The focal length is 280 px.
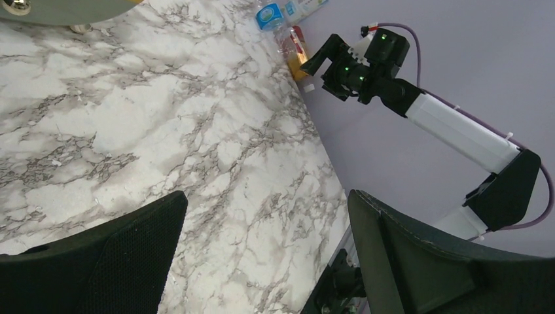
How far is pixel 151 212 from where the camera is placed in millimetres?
109

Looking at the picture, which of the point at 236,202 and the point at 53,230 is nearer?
the point at 53,230

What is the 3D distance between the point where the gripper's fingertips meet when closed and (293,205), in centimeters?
48.9

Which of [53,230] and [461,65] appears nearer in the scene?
[53,230]

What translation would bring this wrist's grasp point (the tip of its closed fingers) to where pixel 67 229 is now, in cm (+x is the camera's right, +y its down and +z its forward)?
(-21.4, 5.4, 14.3)

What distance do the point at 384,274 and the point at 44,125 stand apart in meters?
0.364

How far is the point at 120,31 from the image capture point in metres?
0.415

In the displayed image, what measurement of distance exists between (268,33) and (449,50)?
0.462 meters

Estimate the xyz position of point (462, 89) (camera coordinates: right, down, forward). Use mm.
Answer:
(443, -173, 683)

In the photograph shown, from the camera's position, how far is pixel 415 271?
0.261 feet

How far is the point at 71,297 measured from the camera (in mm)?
67

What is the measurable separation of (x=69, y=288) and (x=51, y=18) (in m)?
0.367

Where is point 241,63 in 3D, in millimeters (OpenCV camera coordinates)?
(-87, -219, 641)

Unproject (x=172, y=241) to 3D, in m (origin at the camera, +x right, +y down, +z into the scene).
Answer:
(-0.050, 0.038, 0.131)

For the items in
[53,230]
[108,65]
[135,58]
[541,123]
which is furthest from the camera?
[541,123]

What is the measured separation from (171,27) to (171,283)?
42.4 centimetres

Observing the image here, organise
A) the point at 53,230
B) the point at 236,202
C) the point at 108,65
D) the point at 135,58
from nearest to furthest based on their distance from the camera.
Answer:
the point at 53,230, the point at 108,65, the point at 135,58, the point at 236,202

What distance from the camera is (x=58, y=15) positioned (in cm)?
30.7

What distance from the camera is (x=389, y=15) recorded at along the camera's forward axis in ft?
2.329

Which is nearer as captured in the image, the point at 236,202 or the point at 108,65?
the point at 108,65

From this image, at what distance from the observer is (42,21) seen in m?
0.309

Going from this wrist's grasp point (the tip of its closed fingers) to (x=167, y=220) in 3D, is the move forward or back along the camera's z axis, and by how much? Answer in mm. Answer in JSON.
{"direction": "back", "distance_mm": 25}

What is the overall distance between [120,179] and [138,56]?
19.7 cm

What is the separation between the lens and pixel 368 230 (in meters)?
0.119

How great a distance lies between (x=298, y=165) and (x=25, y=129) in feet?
1.692

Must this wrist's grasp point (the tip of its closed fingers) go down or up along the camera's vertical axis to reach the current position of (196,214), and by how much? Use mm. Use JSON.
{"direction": "down", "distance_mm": 62}

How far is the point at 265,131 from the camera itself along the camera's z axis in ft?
2.076
